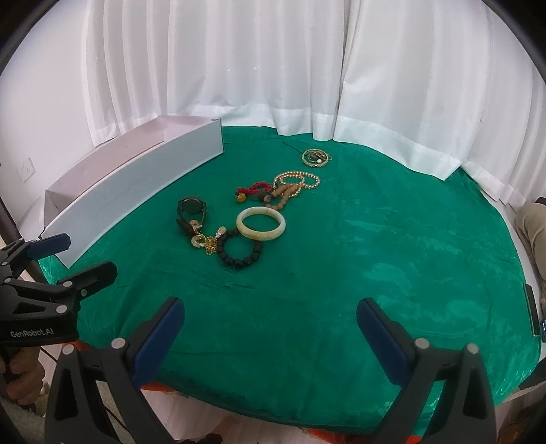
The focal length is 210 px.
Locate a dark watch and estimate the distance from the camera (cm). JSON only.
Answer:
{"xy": [192, 207], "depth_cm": 34.9}

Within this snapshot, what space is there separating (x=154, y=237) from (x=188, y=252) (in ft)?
0.26

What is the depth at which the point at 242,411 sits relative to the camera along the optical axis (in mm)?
163

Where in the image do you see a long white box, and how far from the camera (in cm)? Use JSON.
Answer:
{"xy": [136, 186], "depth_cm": 35.6}

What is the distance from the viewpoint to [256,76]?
55.2 centimetres

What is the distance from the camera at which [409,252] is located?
11.98 inches

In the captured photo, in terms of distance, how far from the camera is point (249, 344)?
0.21m

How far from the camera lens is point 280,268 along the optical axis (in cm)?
28.7

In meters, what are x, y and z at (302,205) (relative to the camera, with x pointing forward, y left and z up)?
(0.384, -0.055, 0.051)

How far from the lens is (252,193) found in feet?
1.30

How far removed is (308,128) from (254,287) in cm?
57.4

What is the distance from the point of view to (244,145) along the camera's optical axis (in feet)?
1.86

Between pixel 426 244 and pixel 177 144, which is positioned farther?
pixel 177 144

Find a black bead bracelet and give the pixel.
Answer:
(240, 252)

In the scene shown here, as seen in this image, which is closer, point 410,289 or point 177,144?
point 410,289

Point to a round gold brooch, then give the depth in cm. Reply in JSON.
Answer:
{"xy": [315, 157], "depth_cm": 51.2}

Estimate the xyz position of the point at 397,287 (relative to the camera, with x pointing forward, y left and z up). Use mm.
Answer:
(261, -182, -79)

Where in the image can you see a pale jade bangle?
(261, 224)

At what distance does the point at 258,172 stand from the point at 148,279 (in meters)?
0.32

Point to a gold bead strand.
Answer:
(298, 180)

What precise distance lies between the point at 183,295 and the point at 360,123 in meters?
0.65

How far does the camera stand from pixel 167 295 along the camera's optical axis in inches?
9.74

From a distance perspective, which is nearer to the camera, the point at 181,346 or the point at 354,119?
the point at 181,346
